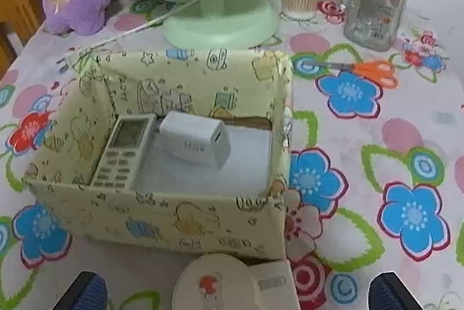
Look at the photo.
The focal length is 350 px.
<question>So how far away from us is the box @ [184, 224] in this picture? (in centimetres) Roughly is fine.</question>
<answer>24 centimetres.</answer>
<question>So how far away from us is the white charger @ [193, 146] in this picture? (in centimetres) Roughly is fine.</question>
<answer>32 centimetres.</answer>
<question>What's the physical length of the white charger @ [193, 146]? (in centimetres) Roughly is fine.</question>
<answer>7 centimetres.</answer>
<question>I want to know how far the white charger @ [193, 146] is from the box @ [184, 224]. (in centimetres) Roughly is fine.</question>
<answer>10 centimetres.</answer>
